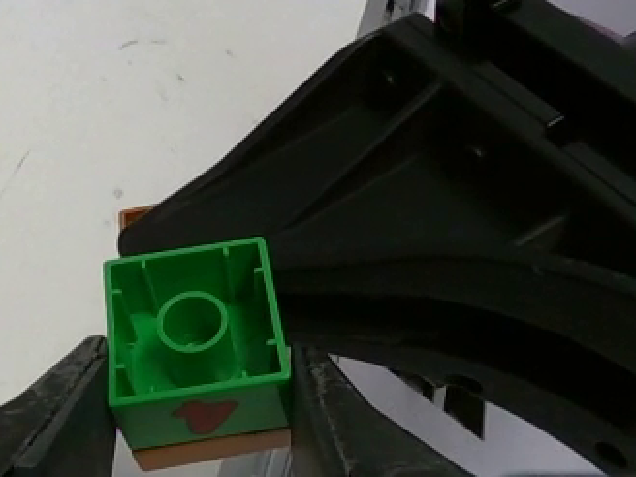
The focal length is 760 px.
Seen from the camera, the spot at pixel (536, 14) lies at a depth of 7 inches.
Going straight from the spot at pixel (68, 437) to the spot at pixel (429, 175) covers 4 inches.
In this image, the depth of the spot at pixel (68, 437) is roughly 4 inches.
